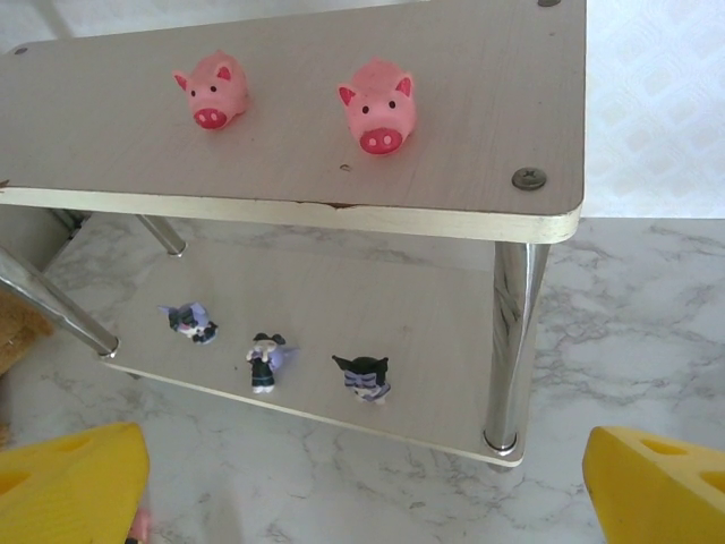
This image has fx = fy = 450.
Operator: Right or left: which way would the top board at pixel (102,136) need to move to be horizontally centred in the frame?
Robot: right
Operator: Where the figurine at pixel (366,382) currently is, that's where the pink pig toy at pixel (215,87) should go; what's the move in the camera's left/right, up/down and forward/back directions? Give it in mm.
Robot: right 80 mm, down 192 mm and forward 163 mm
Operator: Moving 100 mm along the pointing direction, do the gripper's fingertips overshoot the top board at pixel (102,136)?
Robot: no
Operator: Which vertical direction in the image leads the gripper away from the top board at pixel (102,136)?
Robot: down
